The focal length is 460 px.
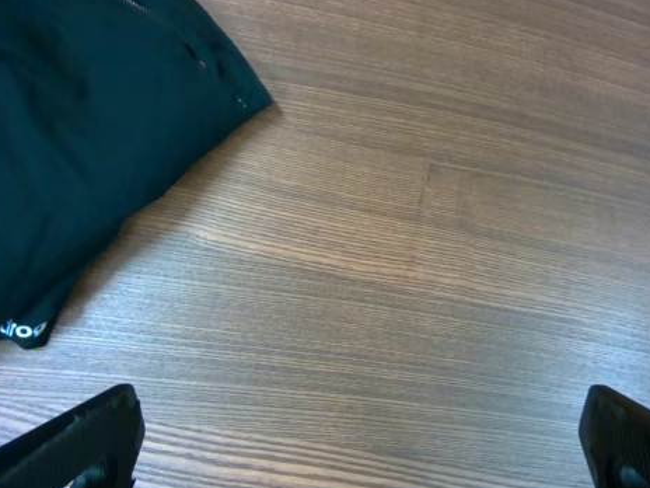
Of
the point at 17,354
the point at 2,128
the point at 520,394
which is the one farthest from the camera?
the point at 520,394

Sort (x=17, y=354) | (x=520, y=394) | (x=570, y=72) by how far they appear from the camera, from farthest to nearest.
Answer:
1. (x=570, y=72)
2. (x=520, y=394)
3. (x=17, y=354)

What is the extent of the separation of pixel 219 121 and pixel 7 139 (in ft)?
0.380

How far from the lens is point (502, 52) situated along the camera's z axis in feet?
1.232

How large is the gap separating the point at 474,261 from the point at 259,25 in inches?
9.72

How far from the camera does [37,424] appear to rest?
30.0cm

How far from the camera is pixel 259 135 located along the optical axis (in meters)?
0.344

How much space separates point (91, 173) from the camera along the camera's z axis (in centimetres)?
27.5

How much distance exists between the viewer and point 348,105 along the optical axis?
355mm

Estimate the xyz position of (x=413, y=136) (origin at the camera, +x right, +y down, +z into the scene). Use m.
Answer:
(0.071, -0.085, 0.356)

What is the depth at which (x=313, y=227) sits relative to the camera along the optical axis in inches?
13.26

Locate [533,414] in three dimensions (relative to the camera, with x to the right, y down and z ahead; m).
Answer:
(0.158, 0.129, 0.331)

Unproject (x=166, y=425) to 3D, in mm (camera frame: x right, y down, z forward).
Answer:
(-103, 119, 307)

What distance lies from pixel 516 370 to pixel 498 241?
0.100 m

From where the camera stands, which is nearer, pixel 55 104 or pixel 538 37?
pixel 55 104

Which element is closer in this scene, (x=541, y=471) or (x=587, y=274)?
(x=541, y=471)

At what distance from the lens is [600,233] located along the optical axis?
359 mm

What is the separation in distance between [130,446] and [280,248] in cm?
24.0

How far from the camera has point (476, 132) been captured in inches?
14.25

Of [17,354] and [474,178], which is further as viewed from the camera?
[474,178]

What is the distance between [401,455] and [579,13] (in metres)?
0.405

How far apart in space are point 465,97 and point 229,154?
0.640ft

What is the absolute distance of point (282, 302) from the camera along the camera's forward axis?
32.6cm
